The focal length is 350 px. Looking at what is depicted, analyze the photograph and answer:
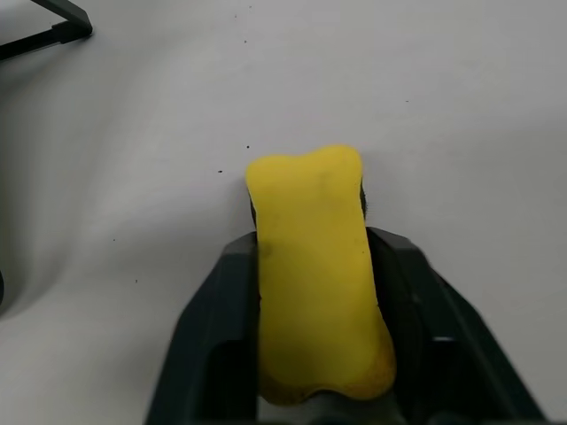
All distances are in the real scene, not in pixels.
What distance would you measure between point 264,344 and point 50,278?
0.259ft

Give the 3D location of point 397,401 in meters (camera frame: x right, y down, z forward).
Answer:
(0.025, 0.040, 0.074)

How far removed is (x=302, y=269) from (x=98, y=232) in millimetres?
75

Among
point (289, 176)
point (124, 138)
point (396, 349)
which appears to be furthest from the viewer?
point (124, 138)

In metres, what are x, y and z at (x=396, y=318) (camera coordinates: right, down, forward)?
(0.025, 0.023, 0.075)

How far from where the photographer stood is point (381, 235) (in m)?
0.091

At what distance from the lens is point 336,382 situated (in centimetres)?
7.5

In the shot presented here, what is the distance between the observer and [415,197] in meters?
0.112

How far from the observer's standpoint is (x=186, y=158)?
0.130m

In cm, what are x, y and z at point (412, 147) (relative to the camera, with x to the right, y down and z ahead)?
(4.6, -2.2, 12.1)

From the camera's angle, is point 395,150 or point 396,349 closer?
point 396,349

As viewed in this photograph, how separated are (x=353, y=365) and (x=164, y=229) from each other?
0.074 meters

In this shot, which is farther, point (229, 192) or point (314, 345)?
point (229, 192)

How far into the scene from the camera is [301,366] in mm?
77

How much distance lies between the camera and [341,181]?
9.7 cm

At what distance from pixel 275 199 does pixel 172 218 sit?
4.2 centimetres

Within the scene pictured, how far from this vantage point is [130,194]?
0.126m

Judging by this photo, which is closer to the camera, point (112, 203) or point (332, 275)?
point (332, 275)

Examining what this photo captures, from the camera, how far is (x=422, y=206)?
0.110 meters

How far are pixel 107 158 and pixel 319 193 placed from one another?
89 mm

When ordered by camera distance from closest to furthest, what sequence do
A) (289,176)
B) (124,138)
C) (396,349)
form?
(396,349) → (289,176) → (124,138)

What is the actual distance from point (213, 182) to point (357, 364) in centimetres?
7.6

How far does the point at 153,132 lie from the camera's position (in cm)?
13.9
